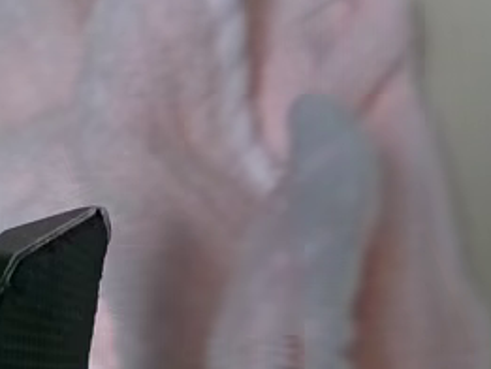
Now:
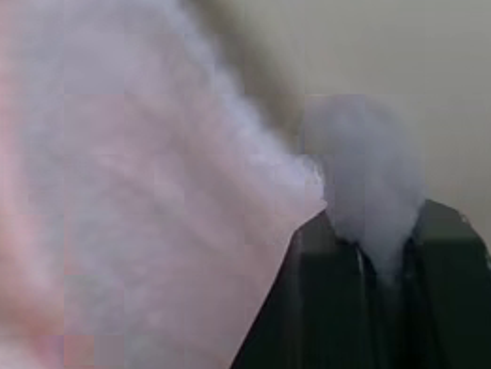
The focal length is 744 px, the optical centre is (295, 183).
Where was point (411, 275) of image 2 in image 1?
on the gripper
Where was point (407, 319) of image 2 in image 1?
on the gripper
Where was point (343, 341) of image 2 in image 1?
on the gripper
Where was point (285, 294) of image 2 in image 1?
on the gripper
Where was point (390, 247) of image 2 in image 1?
moved
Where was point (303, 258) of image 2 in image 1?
on the gripper
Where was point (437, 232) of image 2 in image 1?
on the gripper
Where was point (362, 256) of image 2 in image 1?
on the gripper
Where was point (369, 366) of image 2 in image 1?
on the gripper
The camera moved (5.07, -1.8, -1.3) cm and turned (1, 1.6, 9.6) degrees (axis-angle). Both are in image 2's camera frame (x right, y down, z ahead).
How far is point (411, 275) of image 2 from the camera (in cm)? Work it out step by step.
Same point in image 1: it moves with the camera, so can't triangulate
Depth ~ 7.4 cm
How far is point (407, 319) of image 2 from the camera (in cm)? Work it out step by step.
Same point in image 1: it moves with the camera, so can't triangulate
Depth ~ 7.3 cm
